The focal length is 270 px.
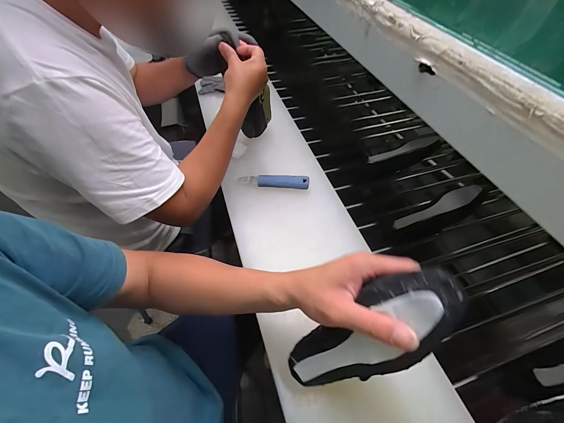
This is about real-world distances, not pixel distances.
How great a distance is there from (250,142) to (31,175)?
432mm

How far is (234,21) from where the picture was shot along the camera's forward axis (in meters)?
1.415

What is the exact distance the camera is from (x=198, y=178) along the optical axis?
0.510 metres

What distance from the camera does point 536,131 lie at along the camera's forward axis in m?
0.243

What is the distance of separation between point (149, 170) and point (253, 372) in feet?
2.892

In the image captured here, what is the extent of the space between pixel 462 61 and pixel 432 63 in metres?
0.040

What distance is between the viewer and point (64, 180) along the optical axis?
365mm

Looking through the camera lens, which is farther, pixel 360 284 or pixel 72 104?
pixel 72 104

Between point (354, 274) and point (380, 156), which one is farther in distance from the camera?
point (380, 156)

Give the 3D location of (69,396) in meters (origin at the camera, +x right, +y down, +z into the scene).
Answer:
(-0.169, 0.148, 0.212)

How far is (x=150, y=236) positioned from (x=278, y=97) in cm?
60.0

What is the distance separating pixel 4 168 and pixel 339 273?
469 mm

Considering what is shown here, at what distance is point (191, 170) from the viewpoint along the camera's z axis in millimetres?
509

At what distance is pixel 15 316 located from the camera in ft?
0.678

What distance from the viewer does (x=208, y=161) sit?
50.9 cm

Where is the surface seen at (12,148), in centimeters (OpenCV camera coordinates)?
(-31.9, -7.5, 31.4)

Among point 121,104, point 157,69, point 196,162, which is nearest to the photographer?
point 121,104

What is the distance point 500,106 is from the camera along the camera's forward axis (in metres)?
0.266

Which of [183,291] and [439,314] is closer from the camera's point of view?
[439,314]

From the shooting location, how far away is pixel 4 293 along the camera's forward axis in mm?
207

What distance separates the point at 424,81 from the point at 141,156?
410mm

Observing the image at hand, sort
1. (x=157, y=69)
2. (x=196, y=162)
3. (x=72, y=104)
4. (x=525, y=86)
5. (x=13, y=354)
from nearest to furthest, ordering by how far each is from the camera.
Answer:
(x=13, y=354), (x=525, y=86), (x=72, y=104), (x=196, y=162), (x=157, y=69)

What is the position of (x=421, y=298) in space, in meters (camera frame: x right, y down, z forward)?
(0.117, 0.074, 0.223)
